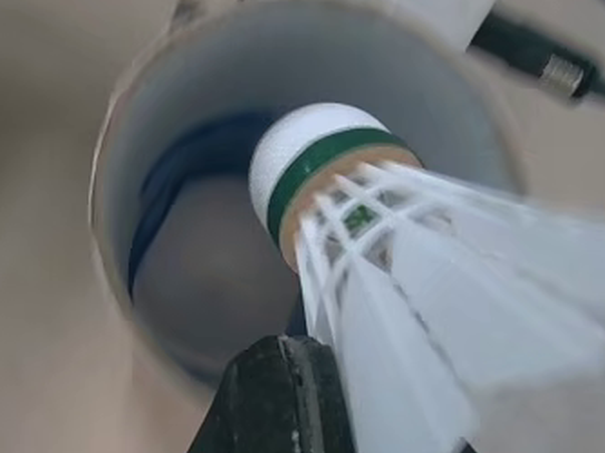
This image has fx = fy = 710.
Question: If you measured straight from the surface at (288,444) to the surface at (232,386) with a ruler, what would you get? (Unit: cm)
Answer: 1 cm

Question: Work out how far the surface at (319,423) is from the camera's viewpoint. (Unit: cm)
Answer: 7 cm

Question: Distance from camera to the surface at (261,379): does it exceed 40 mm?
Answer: yes

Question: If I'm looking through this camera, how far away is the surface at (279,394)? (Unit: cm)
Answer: 7 cm

